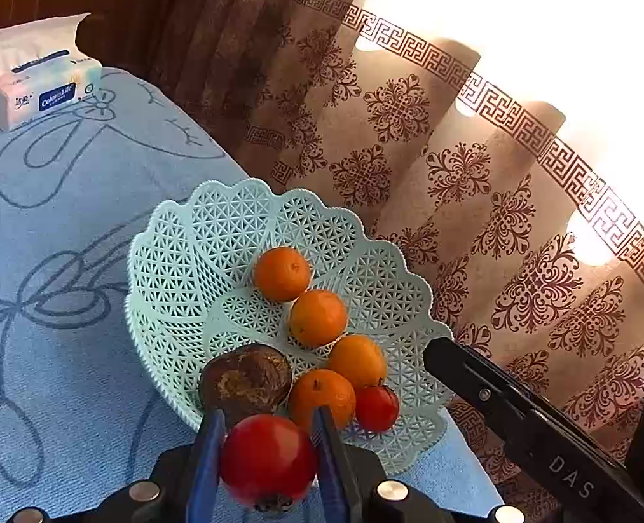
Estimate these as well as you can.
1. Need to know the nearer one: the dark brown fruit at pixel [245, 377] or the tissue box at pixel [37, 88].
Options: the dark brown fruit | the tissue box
the dark brown fruit
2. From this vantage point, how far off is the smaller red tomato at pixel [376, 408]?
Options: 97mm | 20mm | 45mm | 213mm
213mm
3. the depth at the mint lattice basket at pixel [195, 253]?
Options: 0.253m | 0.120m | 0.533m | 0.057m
0.253m
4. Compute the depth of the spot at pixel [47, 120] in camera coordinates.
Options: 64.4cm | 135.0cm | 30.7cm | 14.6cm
30.7cm
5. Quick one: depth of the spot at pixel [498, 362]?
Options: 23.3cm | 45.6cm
45.6cm
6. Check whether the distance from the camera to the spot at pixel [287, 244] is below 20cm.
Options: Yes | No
No
